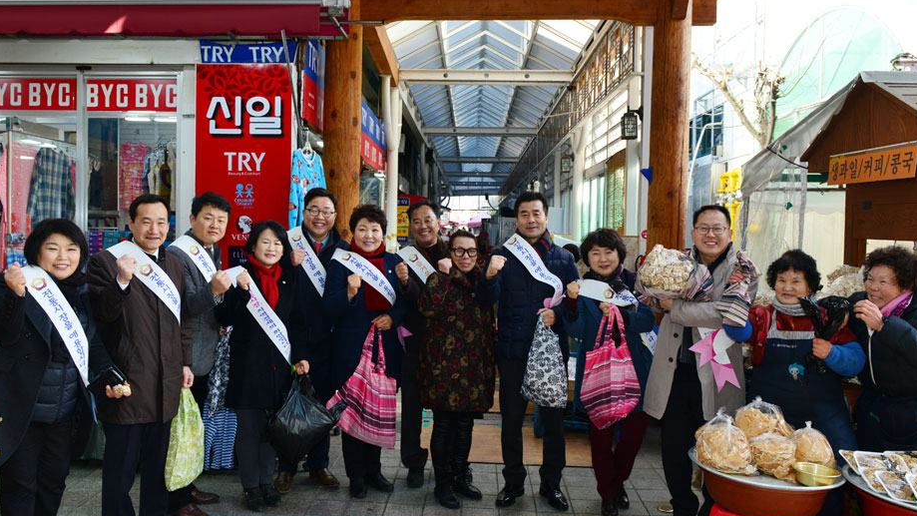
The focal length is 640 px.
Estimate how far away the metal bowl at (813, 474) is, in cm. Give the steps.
Edge pixels: (793, 469), (840, 474)
True size ≈ 21.0 cm
Size in the image = √((840 - 793)² + (474 - 469)²) = 47 px
Distance = focal length · true size / size in the image = 640 · 21.0 / 47 = 286.0 cm
